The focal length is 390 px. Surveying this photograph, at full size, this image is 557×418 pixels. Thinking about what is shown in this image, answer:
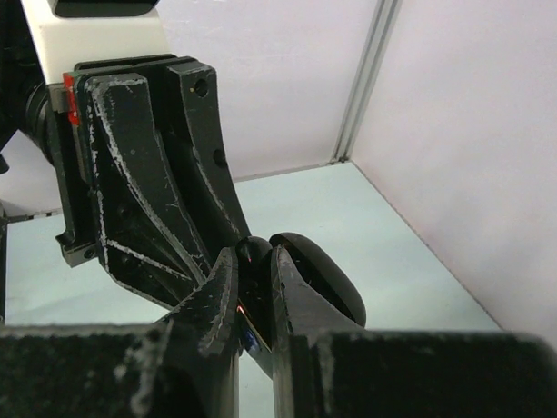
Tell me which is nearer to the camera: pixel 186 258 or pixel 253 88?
pixel 186 258

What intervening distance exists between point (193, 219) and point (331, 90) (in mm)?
721

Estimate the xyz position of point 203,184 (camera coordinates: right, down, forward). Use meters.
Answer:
(-0.034, -0.011, 0.172)

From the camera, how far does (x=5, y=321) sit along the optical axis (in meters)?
0.520

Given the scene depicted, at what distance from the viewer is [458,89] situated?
0.651m

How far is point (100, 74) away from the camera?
0.474 ft

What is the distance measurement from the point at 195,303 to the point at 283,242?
69 millimetres

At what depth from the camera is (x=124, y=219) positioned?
17.5 cm

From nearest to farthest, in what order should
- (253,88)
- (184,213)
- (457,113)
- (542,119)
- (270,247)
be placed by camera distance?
(270,247), (184,213), (542,119), (457,113), (253,88)

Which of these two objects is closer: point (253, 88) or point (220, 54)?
point (220, 54)

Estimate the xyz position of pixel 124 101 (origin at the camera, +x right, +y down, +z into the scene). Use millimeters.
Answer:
(-58, -40, 144)

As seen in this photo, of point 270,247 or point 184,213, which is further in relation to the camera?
point 184,213

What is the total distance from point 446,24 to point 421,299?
1.482ft

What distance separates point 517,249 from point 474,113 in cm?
22.1

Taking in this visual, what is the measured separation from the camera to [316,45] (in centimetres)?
74.5

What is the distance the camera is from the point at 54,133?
6.17 inches

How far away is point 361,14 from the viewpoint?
2.425 ft

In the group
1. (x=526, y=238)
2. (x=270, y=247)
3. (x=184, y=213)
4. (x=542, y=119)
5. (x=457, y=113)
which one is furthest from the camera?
(x=457, y=113)

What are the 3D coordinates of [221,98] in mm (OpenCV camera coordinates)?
(-109, -208, 735)

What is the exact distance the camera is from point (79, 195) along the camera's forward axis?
0.175 m

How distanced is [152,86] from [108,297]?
493 mm

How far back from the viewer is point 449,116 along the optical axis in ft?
2.214
